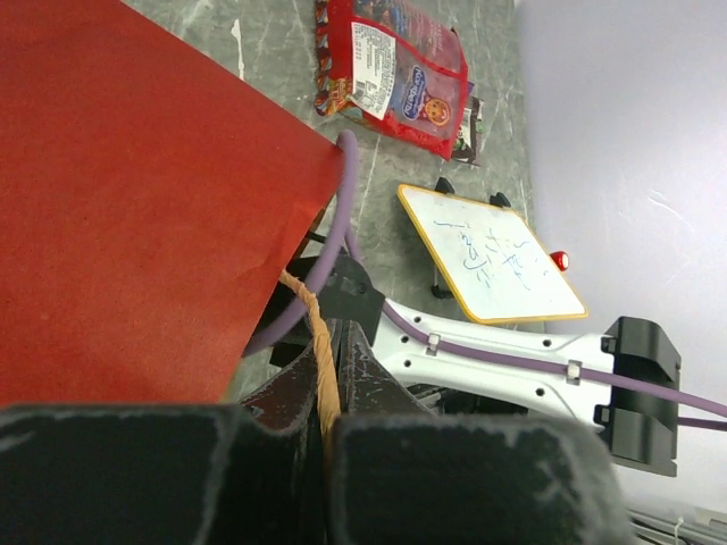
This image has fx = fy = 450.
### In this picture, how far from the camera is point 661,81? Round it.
approx. 29 in

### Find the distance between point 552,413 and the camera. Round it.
approx. 12 in

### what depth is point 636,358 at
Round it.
approx. 11 in

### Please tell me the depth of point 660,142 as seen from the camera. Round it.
approx. 29 in

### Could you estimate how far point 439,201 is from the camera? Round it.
approx. 24 in

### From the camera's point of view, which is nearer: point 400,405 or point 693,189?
point 400,405

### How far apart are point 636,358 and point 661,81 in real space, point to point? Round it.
approx. 26 in

